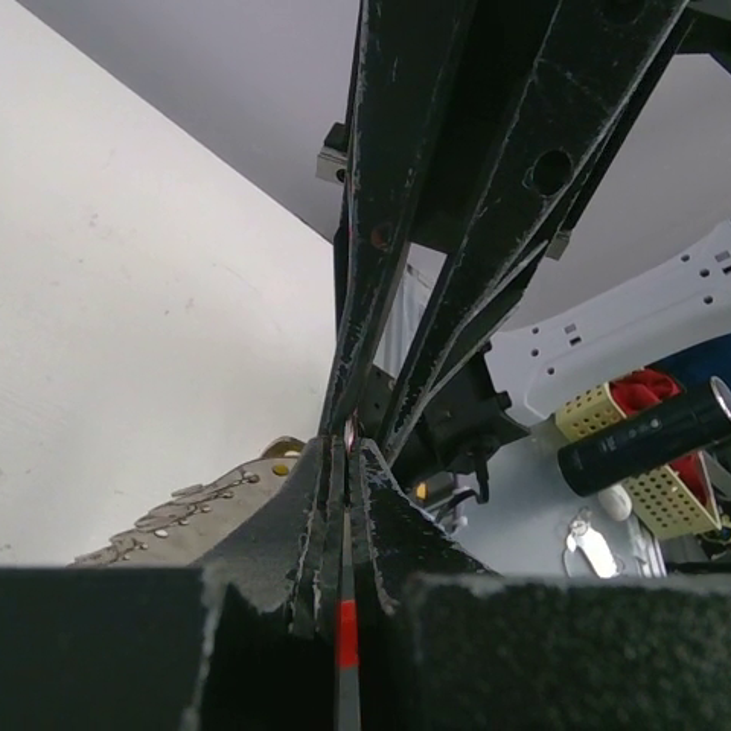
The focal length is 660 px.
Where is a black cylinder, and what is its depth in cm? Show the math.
Position in the image: (693, 419)
Edge pixels: (640, 413), (662, 465)
Apparent size = sqrt((662 - 640)^2 + (465 - 413)^2) = 56 px
True size ≈ 6.6 cm
Depth = focal length * true size / apparent size = 660 * 6.6 / 56 = 77.8 cm
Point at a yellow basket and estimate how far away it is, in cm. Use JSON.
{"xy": [670, 510], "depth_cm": 92.5}
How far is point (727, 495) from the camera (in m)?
3.41
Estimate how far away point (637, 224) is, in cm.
74.6
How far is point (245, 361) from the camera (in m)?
0.54
